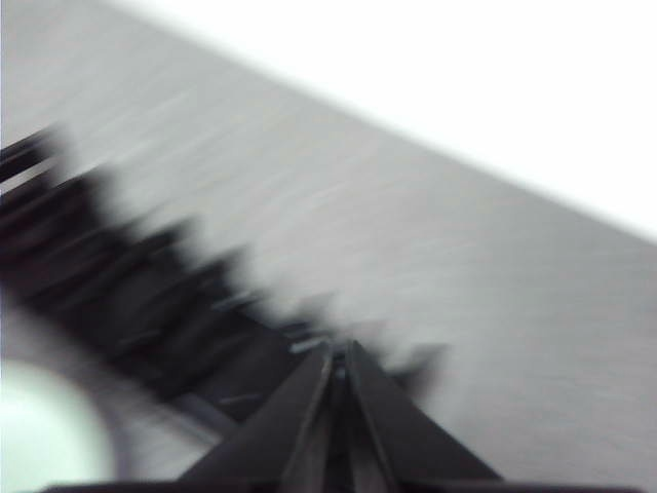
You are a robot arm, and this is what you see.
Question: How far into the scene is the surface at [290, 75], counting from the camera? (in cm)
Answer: It's 74.5 cm away.

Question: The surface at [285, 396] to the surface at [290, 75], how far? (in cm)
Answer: About 72.4 cm, straight-line.

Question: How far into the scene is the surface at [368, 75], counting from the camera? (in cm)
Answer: About 68.2 cm.

